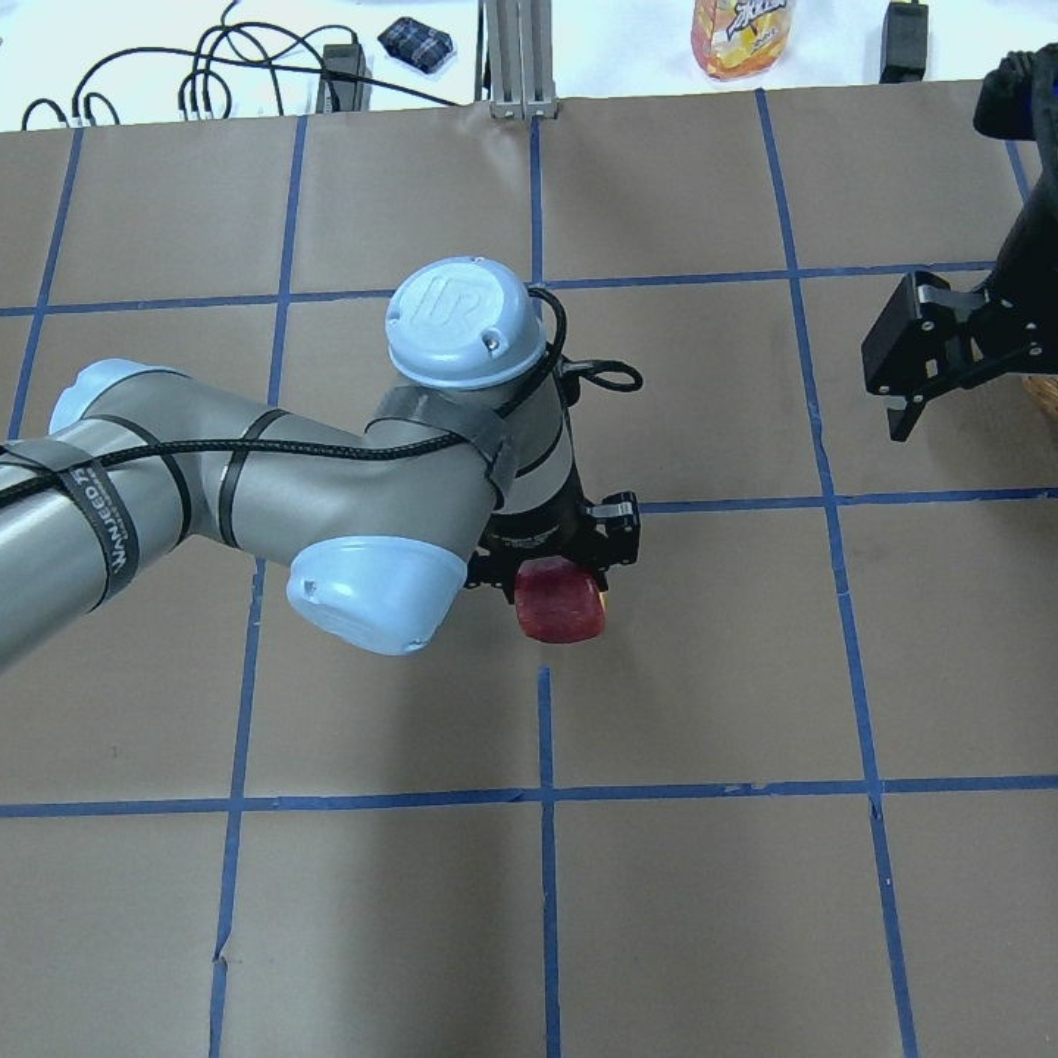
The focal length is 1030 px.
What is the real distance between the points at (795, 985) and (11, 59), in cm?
132.8
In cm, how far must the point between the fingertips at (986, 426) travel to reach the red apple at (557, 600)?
32.3
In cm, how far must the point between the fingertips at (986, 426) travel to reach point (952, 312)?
10.7
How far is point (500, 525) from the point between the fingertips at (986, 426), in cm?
27.7
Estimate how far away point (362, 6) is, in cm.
126.8
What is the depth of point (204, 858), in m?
0.777
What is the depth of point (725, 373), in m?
0.934
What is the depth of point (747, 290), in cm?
96.3
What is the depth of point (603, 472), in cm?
89.8
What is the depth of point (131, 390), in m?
0.511
